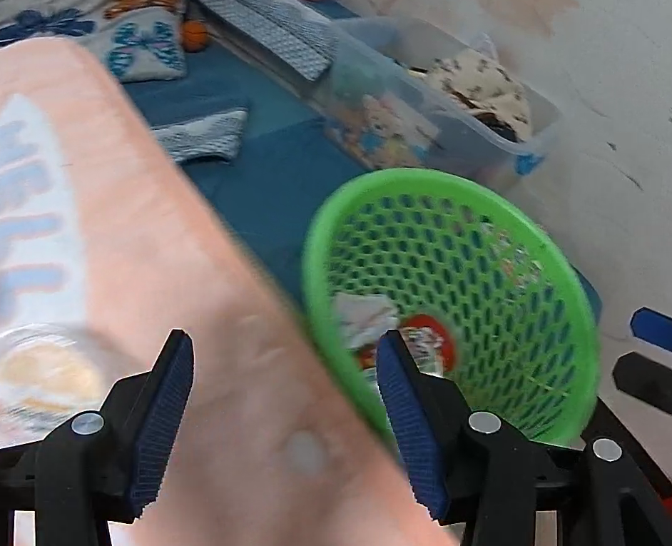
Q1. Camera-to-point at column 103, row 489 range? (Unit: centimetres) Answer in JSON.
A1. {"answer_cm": 6.1}

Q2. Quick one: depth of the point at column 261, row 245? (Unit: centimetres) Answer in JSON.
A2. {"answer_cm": 66.9}

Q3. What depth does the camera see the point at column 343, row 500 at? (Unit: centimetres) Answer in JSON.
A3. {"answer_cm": 20.1}

